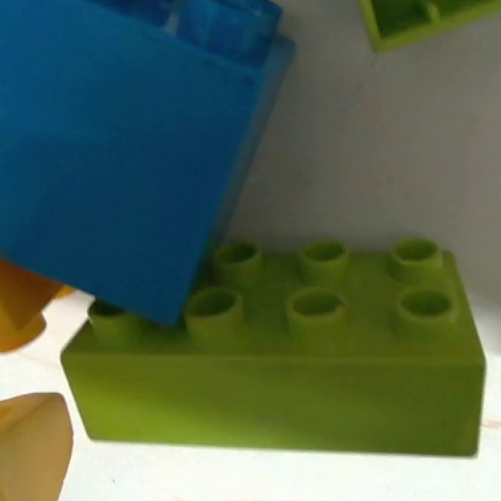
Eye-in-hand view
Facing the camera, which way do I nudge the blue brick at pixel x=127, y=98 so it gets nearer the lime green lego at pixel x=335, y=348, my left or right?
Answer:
left
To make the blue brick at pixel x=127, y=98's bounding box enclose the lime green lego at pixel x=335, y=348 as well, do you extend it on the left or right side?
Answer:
right
